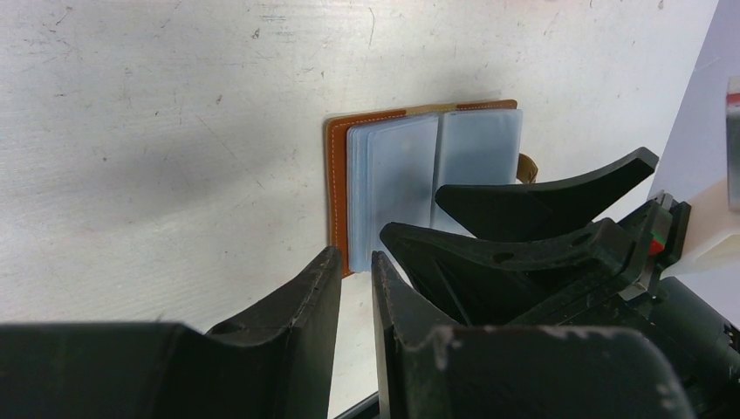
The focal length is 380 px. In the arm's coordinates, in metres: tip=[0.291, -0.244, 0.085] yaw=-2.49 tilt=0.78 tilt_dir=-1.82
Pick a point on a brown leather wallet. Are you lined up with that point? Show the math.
Brown leather wallet: at (340, 124)
Where the gripper would land if lowered straight down: (273, 198)
Error right in the image ≈ 0.043 m
Error up in the image ≈ 0.035 m
Image right, in the arm's axes = (cos(yaw), sin(yaw)) = (cos(-2.49), sin(-2.49)) = (-0.795, -0.606)
Image up, in the arm's axes = (-sin(yaw), cos(yaw)) = (0.606, -0.795)
Move = error right × image right + error up × image up = 0.043 × (-0.795, -0.606) + 0.035 × (0.606, -0.795) = (-0.013, -0.054) m
New position = tip + move = (0.291, -0.244) + (-0.013, -0.054) = (0.278, -0.298) m
Distance to move = √((-0.013)² + (-0.054)²) = 0.056 m
Lined up (within 0.02 m)? 0.056 ≥ 0.02, so no
